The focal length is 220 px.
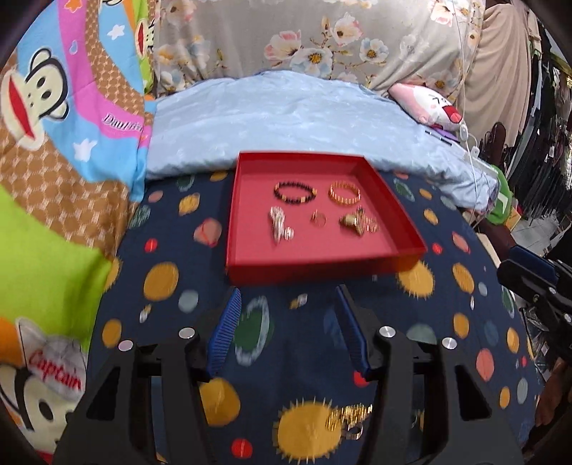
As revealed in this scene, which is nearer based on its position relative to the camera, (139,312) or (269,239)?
(139,312)

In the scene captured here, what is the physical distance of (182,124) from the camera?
0.477 metres

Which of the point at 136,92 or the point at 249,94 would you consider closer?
the point at 136,92

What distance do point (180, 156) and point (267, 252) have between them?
262mm

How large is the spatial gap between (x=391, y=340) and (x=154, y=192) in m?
0.426

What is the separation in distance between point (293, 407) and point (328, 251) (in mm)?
197

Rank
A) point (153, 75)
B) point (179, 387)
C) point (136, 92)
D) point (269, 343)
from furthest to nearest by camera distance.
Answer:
point (153, 75)
point (136, 92)
point (269, 343)
point (179, 387)

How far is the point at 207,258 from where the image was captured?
10.48 inches

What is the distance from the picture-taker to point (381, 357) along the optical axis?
0.065 m

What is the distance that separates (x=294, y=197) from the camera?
35.9 centimetres

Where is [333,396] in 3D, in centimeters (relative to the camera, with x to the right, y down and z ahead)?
(4.6, 15.8, 16.5)

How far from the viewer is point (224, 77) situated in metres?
0.874

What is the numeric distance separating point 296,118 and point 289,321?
1.730ft

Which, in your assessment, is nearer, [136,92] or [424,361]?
[424,361]

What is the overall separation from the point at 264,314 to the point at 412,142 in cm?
66.9

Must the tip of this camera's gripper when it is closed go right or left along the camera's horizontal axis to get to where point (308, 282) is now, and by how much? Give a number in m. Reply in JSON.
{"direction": "right", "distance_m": 0.026}

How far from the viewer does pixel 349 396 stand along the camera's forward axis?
0.540 feet

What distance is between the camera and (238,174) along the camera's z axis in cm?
34.6

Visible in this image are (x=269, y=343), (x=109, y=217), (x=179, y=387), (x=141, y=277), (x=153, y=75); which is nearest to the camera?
(x=179, y=387)

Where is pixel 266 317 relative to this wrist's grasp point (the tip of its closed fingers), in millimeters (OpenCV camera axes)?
(-20, 55, 90)

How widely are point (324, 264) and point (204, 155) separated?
0.302 metres

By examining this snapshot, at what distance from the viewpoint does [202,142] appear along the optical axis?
40.6cm

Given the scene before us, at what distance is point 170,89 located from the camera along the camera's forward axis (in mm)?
821

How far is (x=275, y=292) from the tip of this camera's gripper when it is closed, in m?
0.116

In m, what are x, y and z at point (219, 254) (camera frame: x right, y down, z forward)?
(-0.086, 0.029, 0.272)

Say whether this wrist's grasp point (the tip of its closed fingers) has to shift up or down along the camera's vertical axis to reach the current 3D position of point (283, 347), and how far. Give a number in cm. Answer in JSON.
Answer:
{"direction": "down", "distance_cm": 8.1}

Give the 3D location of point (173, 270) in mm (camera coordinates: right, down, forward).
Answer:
(-143, 48, 249)
